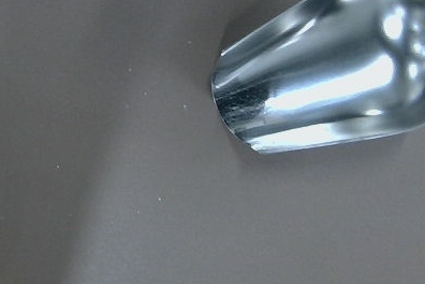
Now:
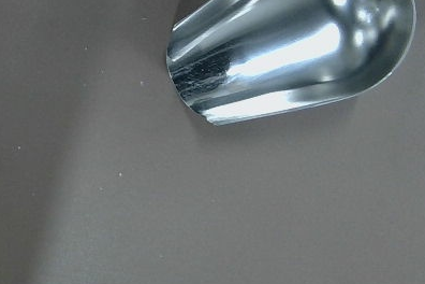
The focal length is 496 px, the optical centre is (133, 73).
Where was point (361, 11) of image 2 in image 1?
[416, 43]
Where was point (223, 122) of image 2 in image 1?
[269, 150]
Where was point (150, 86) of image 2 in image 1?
[193, 111]
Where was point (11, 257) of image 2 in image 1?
[44, 278]
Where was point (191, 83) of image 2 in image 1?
[235, 109]
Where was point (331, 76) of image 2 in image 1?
[382, 109]
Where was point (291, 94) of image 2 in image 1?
[339, 125]
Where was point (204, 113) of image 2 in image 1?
[248, 141]
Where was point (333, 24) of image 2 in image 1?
[386, 56]
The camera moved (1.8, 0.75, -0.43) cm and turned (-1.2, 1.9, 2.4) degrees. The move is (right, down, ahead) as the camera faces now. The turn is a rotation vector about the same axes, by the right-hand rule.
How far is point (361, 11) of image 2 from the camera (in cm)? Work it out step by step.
In image 1: (416, 43)
Lens distortion: small
Without the rotation = (416, 43) rotated by (1.2, -1.9, -2.4) degrees = (393, 22)
Parallax in x = 393 - 361 = 32 px
Pixels from centre = 393 - 133 = 260 px
Depth = (focal length * move right - pixels from centre * move ahead) / parallax = (496 * 1.8 - 260 * (-0.43)) / 32 = (892.8 - (-111.8)) / 32 = 1004.6 / 32 = 31.4 cm
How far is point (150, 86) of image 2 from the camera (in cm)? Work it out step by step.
In image 1: (193, 111)
Lens distortion: small
Without the rotation = (193, 111) rotated by (1.2, -1.9, -2.4) degrees = (178, 98)
Parallax in x = 178 - 150 = 28 px
Pixels from centre = 178 - 133 = 45 px
Depth = (focal length * move right - pixels from centre * move ahead) / parallax = (496 * 1.8 - 45 * (-0.43)) / 28 = (892.8 - (-19.35)) / 28 = 912.15 / 28 = 32.6 cm
